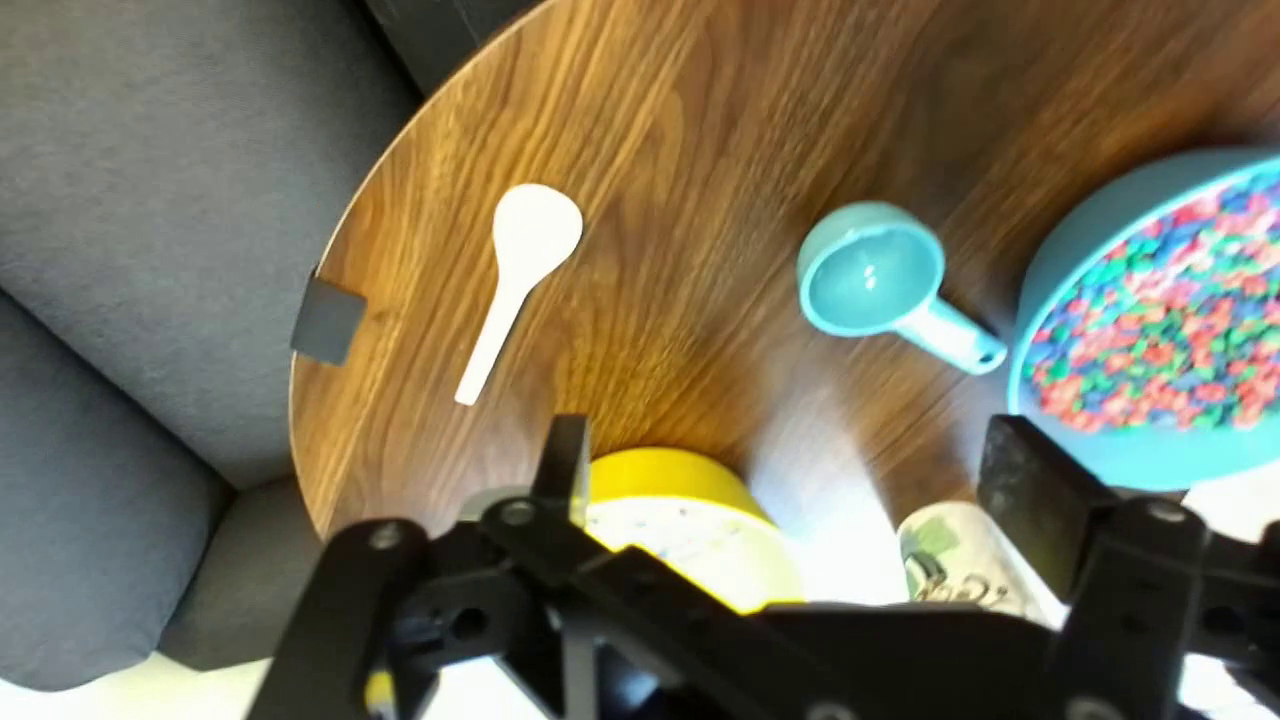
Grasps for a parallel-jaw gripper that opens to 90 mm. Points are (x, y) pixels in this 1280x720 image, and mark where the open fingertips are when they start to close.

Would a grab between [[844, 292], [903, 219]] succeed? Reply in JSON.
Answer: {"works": false, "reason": "too_narrow"}

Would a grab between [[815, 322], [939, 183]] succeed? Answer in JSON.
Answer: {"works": true}

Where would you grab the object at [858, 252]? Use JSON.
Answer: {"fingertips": [[789, 301], [949, 227]]}

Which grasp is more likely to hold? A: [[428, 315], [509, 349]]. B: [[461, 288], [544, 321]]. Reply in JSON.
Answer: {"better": "B", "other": "off_balance"}

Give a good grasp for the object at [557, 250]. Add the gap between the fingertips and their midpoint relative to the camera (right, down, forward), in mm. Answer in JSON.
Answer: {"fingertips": [[475, 265], [550, 297]], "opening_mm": 38, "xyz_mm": [-63, -39, 351]}

